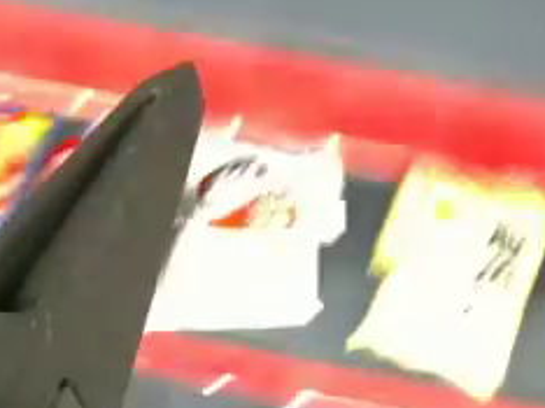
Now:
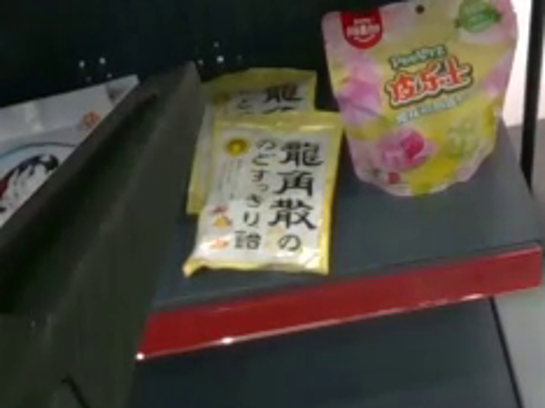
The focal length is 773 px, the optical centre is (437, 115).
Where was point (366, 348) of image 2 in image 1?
hidden
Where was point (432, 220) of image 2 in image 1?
out of view
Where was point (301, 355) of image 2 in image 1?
hidden
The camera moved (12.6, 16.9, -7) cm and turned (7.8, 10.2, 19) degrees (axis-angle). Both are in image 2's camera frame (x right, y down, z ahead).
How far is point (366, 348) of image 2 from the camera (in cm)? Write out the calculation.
Match in image 1: hidden, so can't triangulate
Estimated depth: about 110.3 cm
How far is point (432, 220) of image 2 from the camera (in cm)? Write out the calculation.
Match in image 1: out of view, so can't triangulate
Estimated depth: about 76.1 cm
